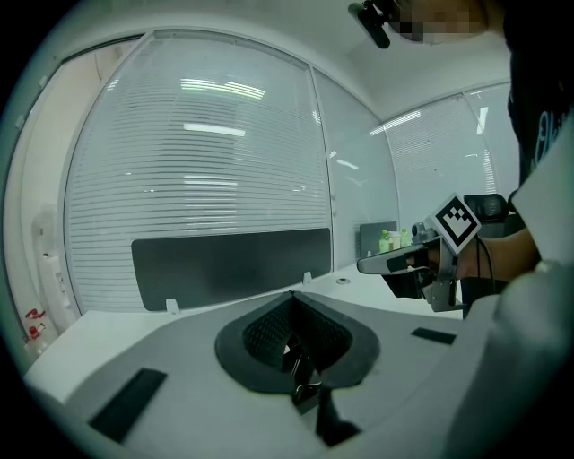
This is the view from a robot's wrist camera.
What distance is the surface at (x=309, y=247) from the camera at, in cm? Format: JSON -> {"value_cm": 60.6}
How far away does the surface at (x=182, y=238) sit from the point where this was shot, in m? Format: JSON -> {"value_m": 0.353}
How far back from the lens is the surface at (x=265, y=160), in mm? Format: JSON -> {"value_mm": 548}
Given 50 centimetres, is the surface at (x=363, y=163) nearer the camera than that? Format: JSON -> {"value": false}
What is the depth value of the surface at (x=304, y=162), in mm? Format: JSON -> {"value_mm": 651}
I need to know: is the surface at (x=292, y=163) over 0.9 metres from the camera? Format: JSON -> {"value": false}
